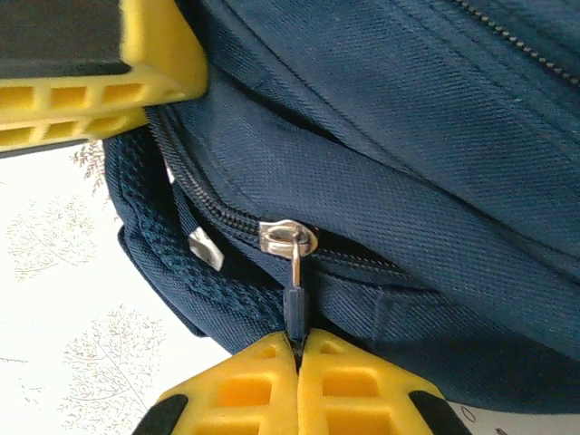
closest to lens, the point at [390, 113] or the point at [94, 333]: The point at [390, 113].
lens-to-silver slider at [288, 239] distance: 9.1 centimetres.
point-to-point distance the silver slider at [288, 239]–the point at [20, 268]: 18.8 centimetres.
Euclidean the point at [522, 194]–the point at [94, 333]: 18.2 centimetres.
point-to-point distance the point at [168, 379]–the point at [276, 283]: 7.9 centimetres.
